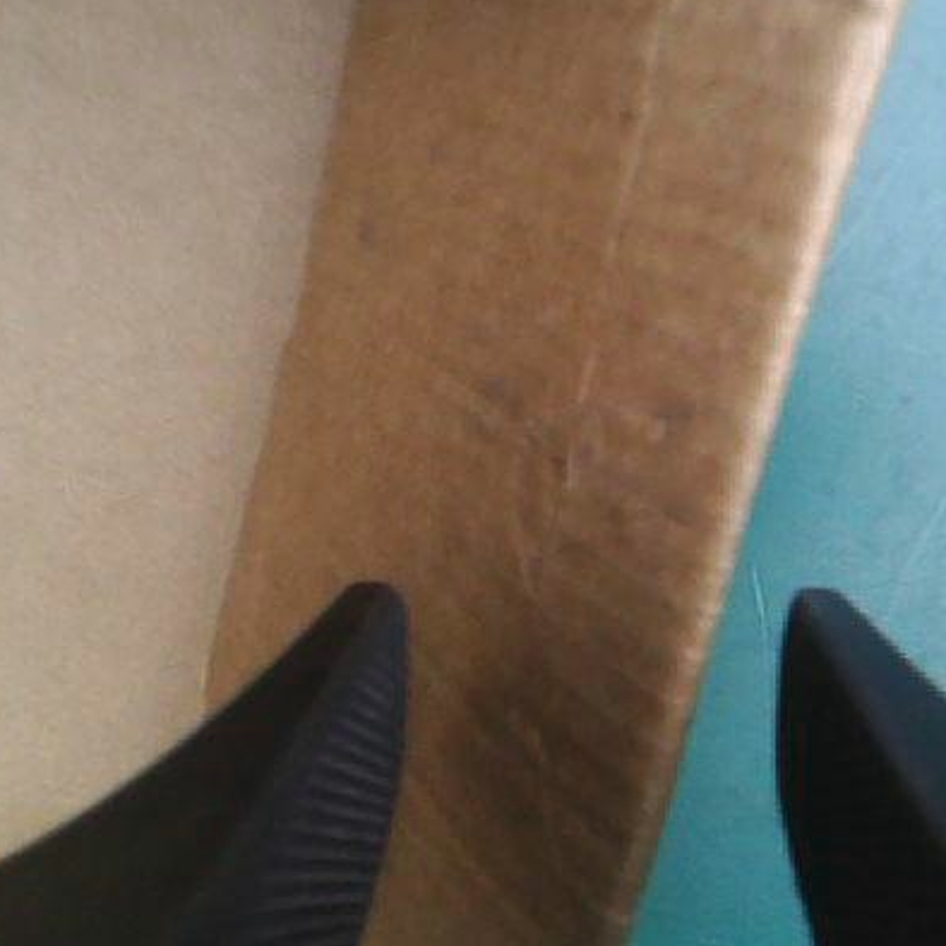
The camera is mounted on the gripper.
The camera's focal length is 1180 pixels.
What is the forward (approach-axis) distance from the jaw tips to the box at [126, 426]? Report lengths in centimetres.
9.1 cm
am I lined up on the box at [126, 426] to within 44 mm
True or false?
false
